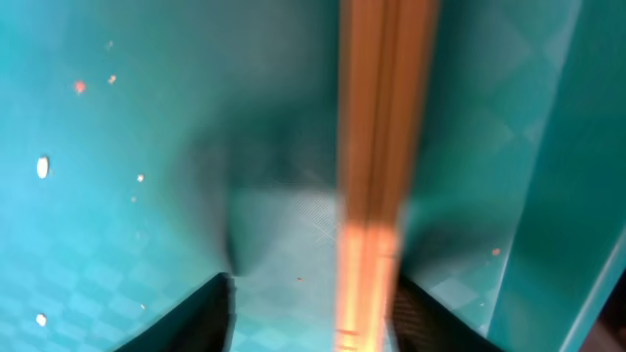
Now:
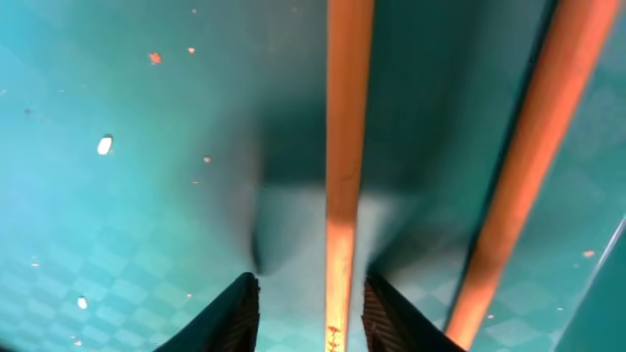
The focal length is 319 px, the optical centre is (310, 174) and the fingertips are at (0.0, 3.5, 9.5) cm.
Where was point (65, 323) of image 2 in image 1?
[27, 339]
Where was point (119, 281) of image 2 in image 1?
[74, 295]
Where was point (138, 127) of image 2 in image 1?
[76, 149]
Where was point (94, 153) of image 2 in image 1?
[32, 175]
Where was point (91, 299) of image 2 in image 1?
[49, 315]
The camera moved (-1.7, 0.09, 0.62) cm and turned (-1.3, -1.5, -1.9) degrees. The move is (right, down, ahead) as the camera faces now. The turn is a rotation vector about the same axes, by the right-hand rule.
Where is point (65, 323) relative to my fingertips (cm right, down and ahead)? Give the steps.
In image 1: (27, 339)
Lens distortion: small
Without the rotation = (27, 339) rotated by (1.3, 1.5, 1.9) degrees = (40, 317)
Shift in x = 40 - 65 = -25 px
Pixels from centre = 40 - 310 = -270 px
Depth = (focal length * move right - pixels from centre * move ahead) / shift = (319 * (-1.7) - (-270) * 0.62) / (-25) = (-542.3 - (-167.4)) / (-25) = -374.9 / (-25) = 15.0 cm
Right of the camera: about -11.7 cm
Down from the camera: about 7.1 cm
From the fingertips = (right, down, depth) - fingertips = (-11.7, 7.1, 15.0) - (0.0, 3.5, 9.5) = (-11.7, 3.6, 5.5) cm
If I closed now, would that point be between the fingertips? no
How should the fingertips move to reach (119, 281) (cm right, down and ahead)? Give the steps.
In image 1: (74, 295)
Lens distortion: small
Without the rotation = (74, 295) rotated by (1.3, 1.5, 1.9) degrees = (85, 277)
Shift in x = 85 - 119 = -34 px
Pixels from centre = 85 - 310 = -225 px
Depth = (focal length * move right - pixels from centre * move ahead) / shift = (319 * (-1.7) - (-225) * 0.62) / (-34) = (-542.3 - (-139.5)) / (-34) = -402.8 / (-34) = 11.8 cm
Right of the camera = (x - centre x) * depth / focal length = (119 - 310) * 11.8 / 319 = -7.1 cm
Down from the camera = (y - centre y) * depth / focal length = (281 - 174) * 11.8 / 319 = 4.0 cm
From the fingertips = (right, down, depth) - fingertips = (-7.1, 4.0, 11.8) - (0.0, 3.5, 9.5) = (-7.1, 0.5, 2.3) cm
If I closed now, would that point be between the fingertips? no
